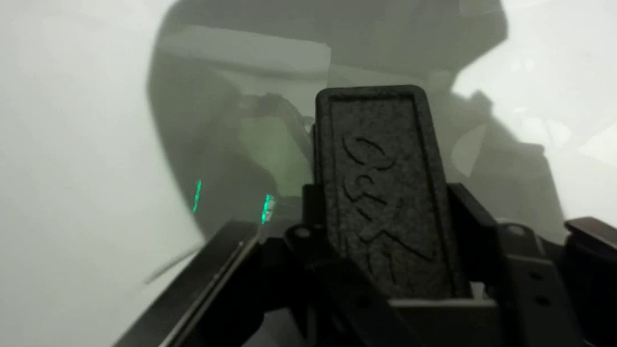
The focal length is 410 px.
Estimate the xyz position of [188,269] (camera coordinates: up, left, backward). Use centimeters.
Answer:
(-2.4, 3.0, -10.5)

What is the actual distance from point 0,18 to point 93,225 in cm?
16.3

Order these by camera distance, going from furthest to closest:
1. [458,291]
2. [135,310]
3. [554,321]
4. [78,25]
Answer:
[78,25] → [135,310] → [458,291] → [554,321]

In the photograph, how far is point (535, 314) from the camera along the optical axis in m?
0.081

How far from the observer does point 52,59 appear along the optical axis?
250 millimetres

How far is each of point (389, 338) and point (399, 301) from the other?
0.026 meters

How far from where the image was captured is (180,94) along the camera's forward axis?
238 millimetres

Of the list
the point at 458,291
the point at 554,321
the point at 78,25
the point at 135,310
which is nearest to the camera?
the point at 554,321

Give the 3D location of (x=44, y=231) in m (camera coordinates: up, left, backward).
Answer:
(-0.029, 0.130, -0.206)

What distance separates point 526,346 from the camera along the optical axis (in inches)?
2.84

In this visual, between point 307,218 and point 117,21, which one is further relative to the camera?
point 117,21

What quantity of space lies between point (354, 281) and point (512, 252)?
0.045 meters

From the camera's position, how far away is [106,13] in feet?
0.870

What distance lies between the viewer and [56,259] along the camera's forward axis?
20.1 cm

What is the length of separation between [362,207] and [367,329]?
7.7 centimetres

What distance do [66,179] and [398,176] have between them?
0.171m

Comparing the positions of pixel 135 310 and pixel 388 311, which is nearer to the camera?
pixel 388 311

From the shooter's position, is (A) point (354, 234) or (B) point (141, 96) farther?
(B) point (141, 96)

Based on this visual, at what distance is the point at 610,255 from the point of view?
0.357 feet

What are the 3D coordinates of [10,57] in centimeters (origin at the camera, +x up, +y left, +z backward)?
(6.9, 17.8, -25.0)

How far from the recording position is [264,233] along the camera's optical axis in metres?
0.204

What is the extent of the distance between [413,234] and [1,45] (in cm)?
26.8

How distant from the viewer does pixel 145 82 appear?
242 mm
